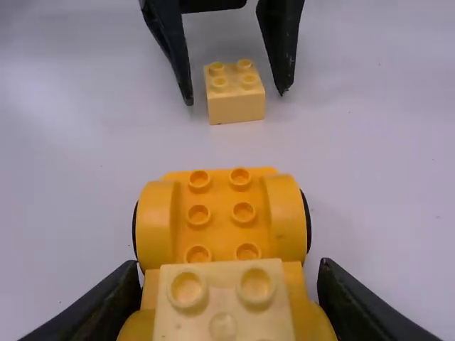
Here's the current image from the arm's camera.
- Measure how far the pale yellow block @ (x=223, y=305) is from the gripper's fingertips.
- The Euclidean distance from the gripper fingertips to the pale yellow block @ (x=223, y=305) is 28 mm.
